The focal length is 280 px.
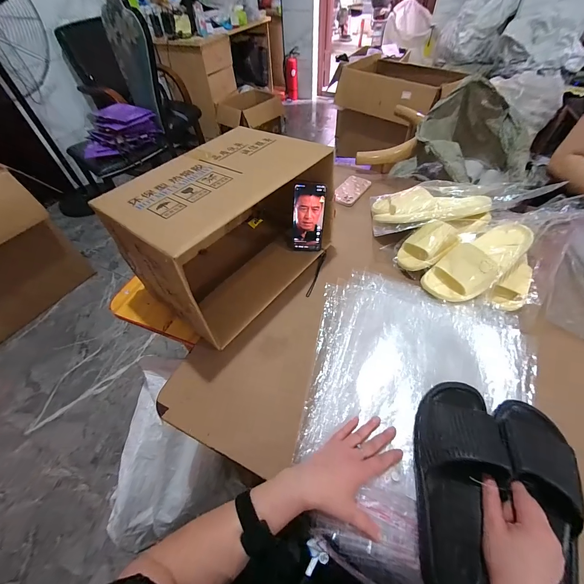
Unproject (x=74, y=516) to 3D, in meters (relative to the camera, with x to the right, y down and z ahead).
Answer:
(-0.765, 0.789, 0.973)

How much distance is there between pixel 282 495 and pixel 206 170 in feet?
1.857

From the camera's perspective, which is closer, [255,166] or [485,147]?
[255,166]

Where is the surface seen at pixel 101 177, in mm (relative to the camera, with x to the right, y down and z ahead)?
(-1099, -660, 1598)

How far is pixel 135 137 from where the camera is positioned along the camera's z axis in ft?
5.421

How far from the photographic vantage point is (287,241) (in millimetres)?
722

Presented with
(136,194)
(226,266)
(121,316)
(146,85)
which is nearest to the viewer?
(136,194)

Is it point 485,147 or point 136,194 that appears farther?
point 485,147

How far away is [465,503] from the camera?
391 mm

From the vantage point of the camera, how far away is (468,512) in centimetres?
38.6

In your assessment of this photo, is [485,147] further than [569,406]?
Yes

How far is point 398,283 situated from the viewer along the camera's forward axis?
0.650 metres

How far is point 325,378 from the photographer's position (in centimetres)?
51.2

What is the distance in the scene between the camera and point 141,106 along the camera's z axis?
176.7cm

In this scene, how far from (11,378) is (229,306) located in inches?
52.87

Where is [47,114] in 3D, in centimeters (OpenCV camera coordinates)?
(-162.0, -117.6, 183.3)

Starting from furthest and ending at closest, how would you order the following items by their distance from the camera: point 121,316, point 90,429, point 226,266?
point 90,429 > point 226,266 > point 121,316

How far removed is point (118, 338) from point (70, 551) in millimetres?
800

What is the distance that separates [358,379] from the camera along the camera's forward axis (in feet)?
1.673

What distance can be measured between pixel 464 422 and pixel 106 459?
1.268 m

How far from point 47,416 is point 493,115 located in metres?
2.287

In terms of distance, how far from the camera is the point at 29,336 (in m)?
1.402

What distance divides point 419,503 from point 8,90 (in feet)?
8.867
